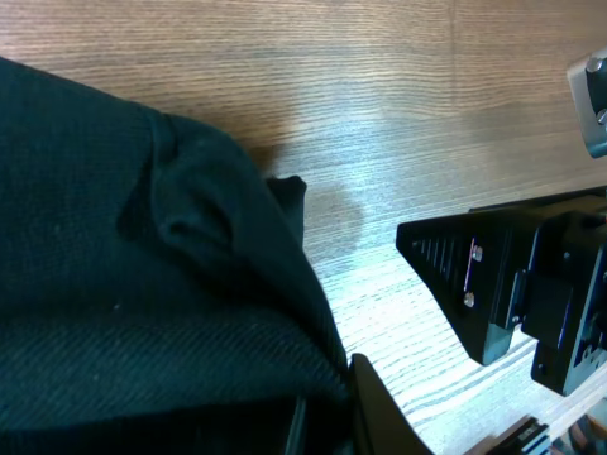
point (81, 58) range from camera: 207 mm.
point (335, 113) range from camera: 274 mm.
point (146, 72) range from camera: 220 mm.
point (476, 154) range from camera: 341 mm.
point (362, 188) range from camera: 292 mm.
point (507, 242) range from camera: 149 mm.
